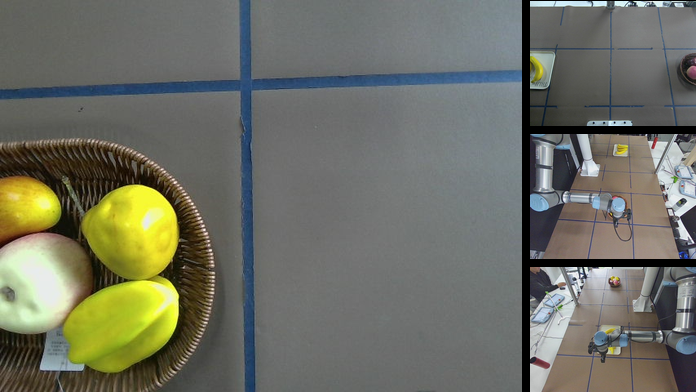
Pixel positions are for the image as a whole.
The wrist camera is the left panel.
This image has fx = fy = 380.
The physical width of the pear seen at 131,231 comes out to 6.7 cm.
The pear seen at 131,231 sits 27.6 cm from the camera.
